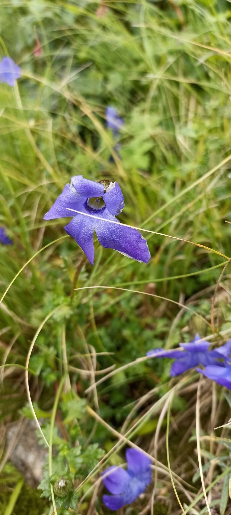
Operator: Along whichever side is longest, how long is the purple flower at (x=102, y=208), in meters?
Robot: It's 0.034 m long.
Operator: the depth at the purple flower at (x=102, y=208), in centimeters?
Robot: The camera is 16.4 cm from the purple flower at (x=102, y=208).
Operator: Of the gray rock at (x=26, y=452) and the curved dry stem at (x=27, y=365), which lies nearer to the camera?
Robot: That would be the curved dry stem.
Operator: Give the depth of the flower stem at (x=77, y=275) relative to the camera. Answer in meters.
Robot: Close to 0.181 m.
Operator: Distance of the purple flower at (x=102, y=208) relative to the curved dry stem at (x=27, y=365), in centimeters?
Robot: That's roughly 6.5 cm.
